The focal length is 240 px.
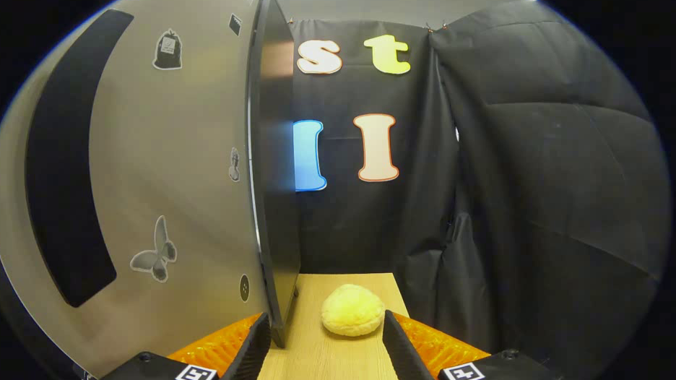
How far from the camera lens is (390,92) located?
862 millimetres

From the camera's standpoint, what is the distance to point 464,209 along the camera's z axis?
78.2 centimetres

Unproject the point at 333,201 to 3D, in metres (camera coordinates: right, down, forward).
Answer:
(-0.017, 0.051, 0.872)

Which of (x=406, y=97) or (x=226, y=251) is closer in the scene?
(x=226, y=251)

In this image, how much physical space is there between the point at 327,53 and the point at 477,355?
109.9cm

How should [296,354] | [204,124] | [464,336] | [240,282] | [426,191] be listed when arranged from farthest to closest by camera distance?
[426,191] > [464,336] > [296,354] > [240,282] > [204,124]

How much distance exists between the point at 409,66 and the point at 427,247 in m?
0.886

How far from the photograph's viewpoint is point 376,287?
69.4cm

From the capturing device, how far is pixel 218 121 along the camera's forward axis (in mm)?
243

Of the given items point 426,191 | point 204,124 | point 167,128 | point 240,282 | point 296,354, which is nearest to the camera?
point 167,128

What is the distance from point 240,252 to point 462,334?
77.7 cm

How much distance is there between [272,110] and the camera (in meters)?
0.407

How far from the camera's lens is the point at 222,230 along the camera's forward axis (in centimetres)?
25.0

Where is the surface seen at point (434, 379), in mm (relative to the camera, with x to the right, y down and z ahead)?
(41, 83, 55)

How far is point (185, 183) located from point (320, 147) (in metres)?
0.701

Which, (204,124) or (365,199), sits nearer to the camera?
(204,124)

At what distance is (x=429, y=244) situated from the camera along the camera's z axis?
0.847 m

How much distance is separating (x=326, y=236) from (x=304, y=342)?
0.495 metres

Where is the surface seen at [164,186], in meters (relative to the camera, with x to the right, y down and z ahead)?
(-0.145, -0.009, 0.154)

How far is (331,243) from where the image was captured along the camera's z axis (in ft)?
2.885

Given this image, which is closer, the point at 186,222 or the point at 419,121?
the point at 186,222

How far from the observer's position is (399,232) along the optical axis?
2.931ft

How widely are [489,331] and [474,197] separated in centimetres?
52.9
